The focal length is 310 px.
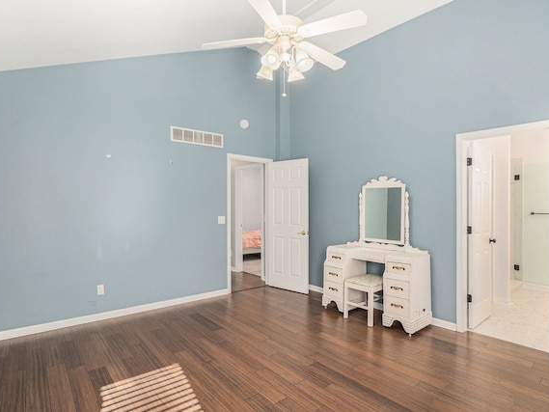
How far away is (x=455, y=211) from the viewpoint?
3.42 meters

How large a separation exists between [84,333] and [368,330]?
3029 millimetres

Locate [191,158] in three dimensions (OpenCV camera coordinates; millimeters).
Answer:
(-1176, -668, 4368)

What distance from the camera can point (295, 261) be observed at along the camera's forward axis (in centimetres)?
489

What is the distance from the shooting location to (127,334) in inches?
127

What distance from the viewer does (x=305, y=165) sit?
4770 mm

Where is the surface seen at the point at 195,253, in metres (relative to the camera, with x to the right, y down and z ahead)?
(-1.13, 0.67, 4.42)

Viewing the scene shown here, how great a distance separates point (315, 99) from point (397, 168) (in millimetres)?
1809

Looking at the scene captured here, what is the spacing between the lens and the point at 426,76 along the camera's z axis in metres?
3.63

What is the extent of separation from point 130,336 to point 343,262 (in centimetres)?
254

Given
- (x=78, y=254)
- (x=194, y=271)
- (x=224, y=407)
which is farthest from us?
(x=194, y=271)

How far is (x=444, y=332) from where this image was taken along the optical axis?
338cm

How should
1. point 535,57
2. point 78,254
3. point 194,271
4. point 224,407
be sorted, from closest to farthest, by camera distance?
point 224,407
point 535,57
point 78,254
point 194,271

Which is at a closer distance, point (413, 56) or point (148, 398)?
point (148, 398)

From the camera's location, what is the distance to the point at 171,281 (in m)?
4.17

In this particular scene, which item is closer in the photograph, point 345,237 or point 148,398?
point 148,398

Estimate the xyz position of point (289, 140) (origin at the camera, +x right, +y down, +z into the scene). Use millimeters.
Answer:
(261, -1136, 5409)

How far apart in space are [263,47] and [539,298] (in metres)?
5.44

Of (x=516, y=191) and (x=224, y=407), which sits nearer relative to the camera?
(x=224, y=407)

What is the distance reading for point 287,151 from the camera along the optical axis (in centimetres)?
539

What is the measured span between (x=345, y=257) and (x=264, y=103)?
286 centimetres

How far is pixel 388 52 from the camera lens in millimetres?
3965

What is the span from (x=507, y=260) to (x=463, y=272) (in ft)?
4.71
